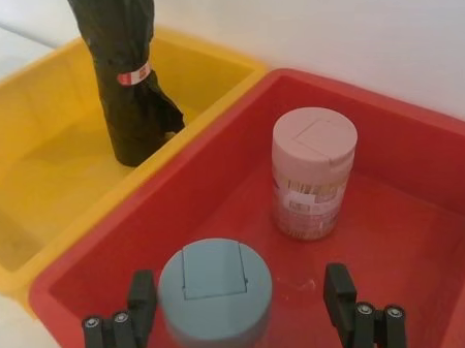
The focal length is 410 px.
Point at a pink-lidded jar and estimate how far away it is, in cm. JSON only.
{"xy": [315, 139], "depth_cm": 23.7}
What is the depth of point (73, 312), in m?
0.214
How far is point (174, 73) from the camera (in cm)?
37.4
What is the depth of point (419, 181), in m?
0.293
